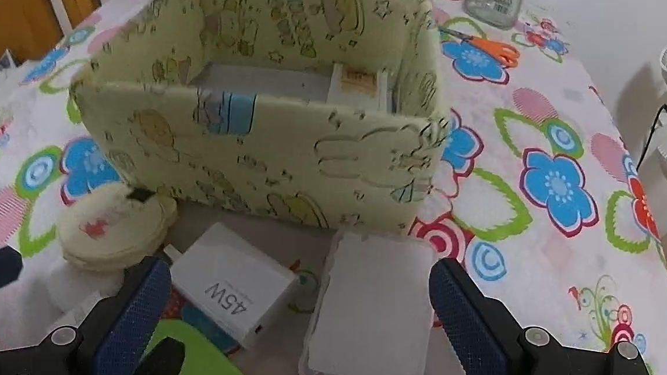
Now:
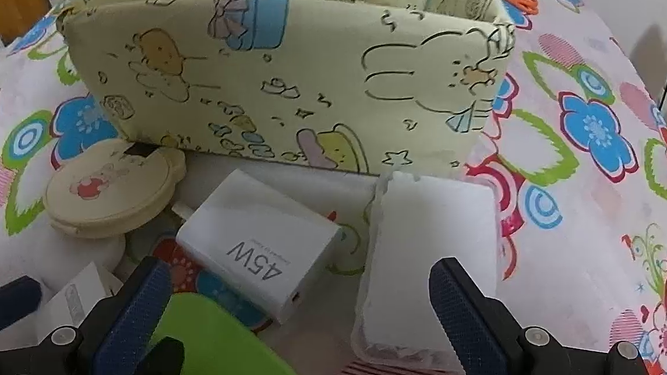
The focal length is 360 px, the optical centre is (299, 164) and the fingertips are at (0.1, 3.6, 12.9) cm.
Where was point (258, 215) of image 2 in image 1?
[232, 261]
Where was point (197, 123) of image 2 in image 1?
[187, 180]
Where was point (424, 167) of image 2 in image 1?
[374, 227]
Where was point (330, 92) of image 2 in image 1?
[290, 169]
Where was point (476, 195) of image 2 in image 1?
[414, 255]
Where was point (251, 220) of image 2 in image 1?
[226, 266]
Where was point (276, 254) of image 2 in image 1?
[243, 294]
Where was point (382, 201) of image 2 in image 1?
[333, 256]
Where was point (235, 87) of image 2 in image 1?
[216, 158]
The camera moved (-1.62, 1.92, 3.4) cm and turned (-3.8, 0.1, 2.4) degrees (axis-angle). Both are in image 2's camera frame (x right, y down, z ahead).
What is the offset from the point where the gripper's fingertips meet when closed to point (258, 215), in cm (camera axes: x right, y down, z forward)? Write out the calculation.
Same point in image 1: (232, 261)
Lens distortion: too large to triangulate
Depth ≈ 15.0 cm
Right of the camera = (x - centre x) * depth / focal length = (258 - 299) * 15.0 / 360 = -1.7 cm
Down from the camera = (y - centre y) * depth / focal length = (215 - 164) * 15.0 / 360 = 2.1 cm
Offset = (right, down, depth) - fingertips = (-1.7, 2.1, 15.0) - (0.1, 3.6, 12.9) = (-1.8, -1.5, 2.1) cm
Is that point where the fingertips would close? no
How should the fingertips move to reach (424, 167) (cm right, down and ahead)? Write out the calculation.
Same point in image 1: (374, 227)
Lens distortion: small
With the camera's turn undone = (374, 227) rotated by (3.8, -0.1, -2.4) degrees = (375, 199)
Disparity in x = 375 - 424 = -49 px
Pixels from centre = 375 - 299 = 76 px
Depth = (focal length * move right - pixels from centre * move ahead) / disparity = (360 * (-1.62) - 76 * 3.4) / (-49) = (-583.2 - 258.4) / (-49) = -841.6 / (-49) = 17.2 cm
Right of the camera ≈ 6.2 cm
Down from the camera ≈ 0.2 cm
Offset = (right, down, depth) - fingertips = (6.2, 0.2, 17.2) - (0.1, 3.6, 12.9) = (6.1, -3.4, 4.3) cm
Is that point where the fingertips would close? no
